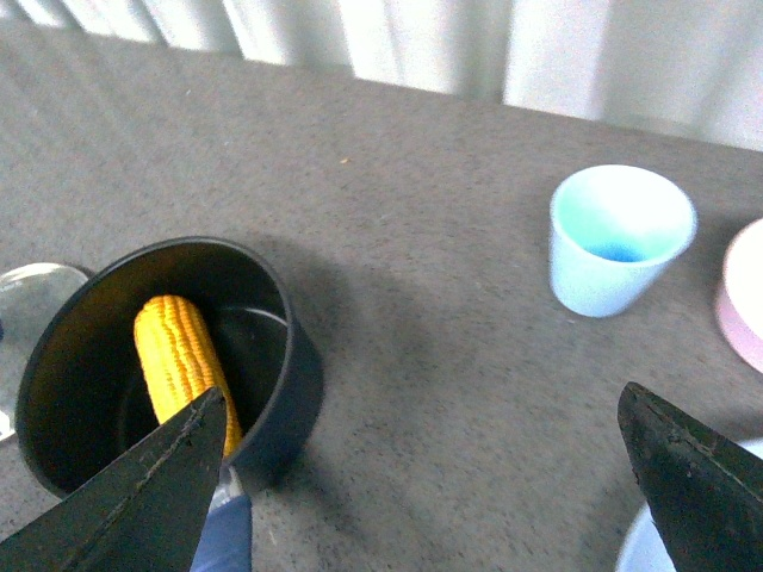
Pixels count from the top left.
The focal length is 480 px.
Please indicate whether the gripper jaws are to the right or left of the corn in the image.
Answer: right
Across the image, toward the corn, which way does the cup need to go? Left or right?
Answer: left
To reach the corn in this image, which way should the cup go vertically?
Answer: down
